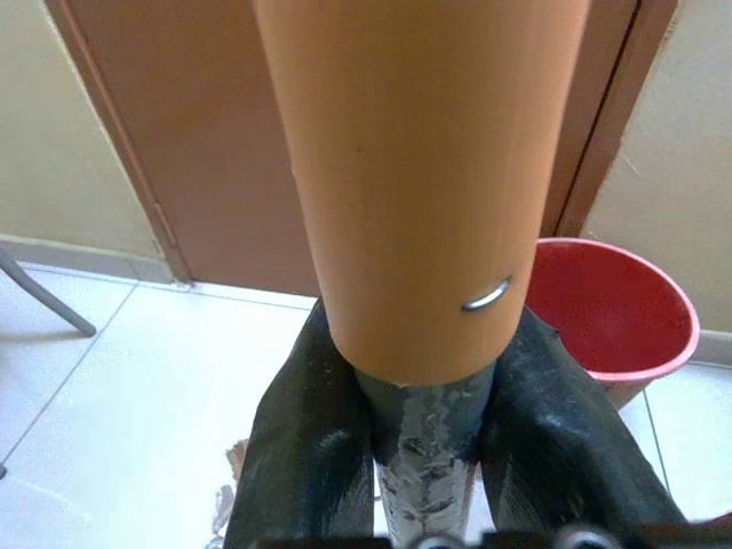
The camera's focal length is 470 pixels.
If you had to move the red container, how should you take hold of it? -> Grip it by the rim and keep it upright in case there is something inside.
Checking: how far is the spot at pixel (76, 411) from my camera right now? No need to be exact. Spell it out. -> ninety centimetres
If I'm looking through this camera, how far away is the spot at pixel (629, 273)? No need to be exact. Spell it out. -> seventy-two centimetres
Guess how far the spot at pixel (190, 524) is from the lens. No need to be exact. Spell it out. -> seventy-six centimetres
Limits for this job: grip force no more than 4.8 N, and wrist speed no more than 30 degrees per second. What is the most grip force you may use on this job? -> I may use at most 4.8 N of grip force.
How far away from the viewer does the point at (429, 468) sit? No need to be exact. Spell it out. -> seven centimetres
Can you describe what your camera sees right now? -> A smooth orange-brown cylinder fills the upper middle of the view, with a grey, scuffed shaft below it and a dark, flexible-looking piece on either side. Behind it are a brown door, pale yellowish walls and a white tiled floor. A red container with an open top stands on the right, and part of a thin grey leg shows at the left edge.
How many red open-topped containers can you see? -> I can see one.
